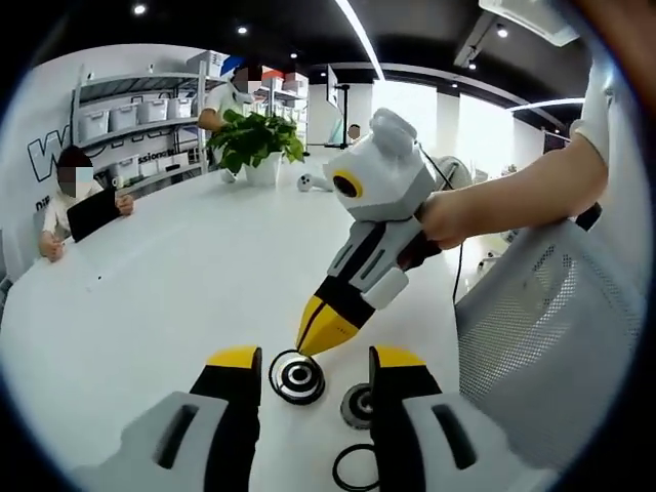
Depth-wise, which is further back, pixel [180, 252] or the metal wheel seen at [298, 378]?
a. pixel [180, 252]
b. the metal wheel seen at [298, 378]
a
Depth-wise, which is further back, pixel [309, 134] or pixel [189, 204]?
a. pixel [309, 134]
b. pixel [189, 204]
a
Depth-wise, which is further back, pixel [174, 255] or pixel [494, 289]?
a. pixel [174, 255]
b. pixel [494, 289]
a
Depth-wise, which is further back, pixel [306, 352] or pixel [205, 270]?
a. pixel [205, 270]
b. pixel [306, 352]
a
The metal wheel seen at [298, 378] is how far from pixel [205, 270]?
a. 15.6 inches
b. 9.5 inches
b
